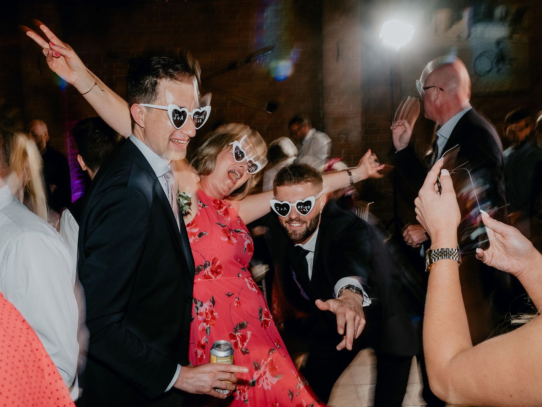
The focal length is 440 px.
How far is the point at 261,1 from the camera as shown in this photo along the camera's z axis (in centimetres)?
722

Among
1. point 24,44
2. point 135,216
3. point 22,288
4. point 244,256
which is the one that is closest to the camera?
point 22,288

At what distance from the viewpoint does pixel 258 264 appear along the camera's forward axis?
346cm

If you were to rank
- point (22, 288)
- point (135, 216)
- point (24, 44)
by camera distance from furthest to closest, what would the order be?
point (24, 44) > point (135, 216) > point (22, 288)

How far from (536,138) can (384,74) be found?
9.60 ft

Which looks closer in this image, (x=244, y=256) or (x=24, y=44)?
(x=244, y=256)

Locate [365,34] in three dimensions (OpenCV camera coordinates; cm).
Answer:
(150, -269, 705)

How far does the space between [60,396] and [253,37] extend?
7.13m

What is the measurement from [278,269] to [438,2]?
6.30 meters

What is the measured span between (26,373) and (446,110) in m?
2.86

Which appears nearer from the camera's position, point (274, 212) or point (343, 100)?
point (274, 212)

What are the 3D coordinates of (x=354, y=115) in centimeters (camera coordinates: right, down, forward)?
(131, -139, 697)

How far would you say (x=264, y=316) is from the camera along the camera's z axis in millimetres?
2197

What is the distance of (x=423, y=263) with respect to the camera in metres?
3.00

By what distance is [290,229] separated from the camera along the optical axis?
2.58m

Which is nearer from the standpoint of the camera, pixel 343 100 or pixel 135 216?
pixel 135 216

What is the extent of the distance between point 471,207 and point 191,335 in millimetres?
1567

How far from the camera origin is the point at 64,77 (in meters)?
2.07

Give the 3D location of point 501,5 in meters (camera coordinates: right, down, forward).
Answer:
(3.63, -3.11, 7.04)

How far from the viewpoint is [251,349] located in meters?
2.05

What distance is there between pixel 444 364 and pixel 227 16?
7.14 meters

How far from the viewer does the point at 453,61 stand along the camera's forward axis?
3110 mm

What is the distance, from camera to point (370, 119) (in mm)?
7150
